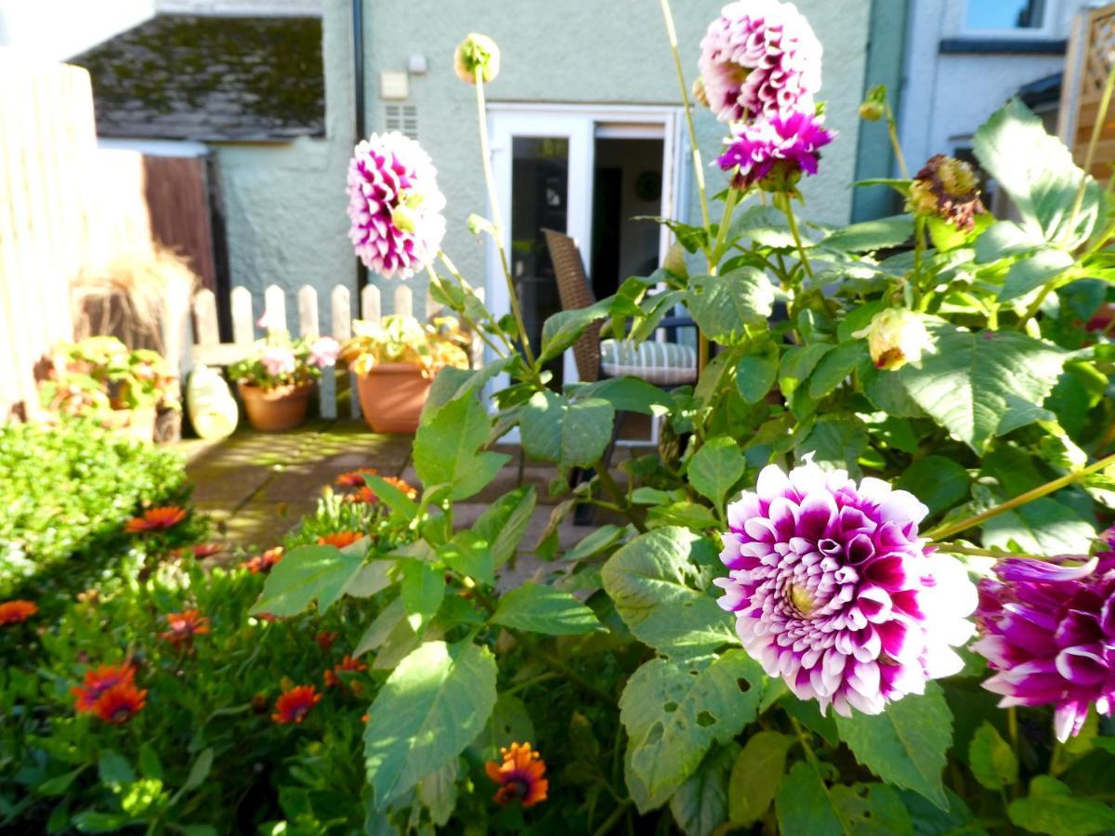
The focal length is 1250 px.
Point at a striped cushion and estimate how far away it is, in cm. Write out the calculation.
Pixel: (649, 361)
Opposite edges: (600, 356), (696, 367)
Size in the image = sqrt((696 - 600)**2 + (367 - 356)**2) = 97 px
Real size ~ 37.7 cm
Distance from the camera = focal length * real size / size in the image = 1250 * 37.7 / 97 = 485.8 cm
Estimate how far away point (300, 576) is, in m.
2.239
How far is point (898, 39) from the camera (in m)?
6.006
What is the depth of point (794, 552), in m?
2.017
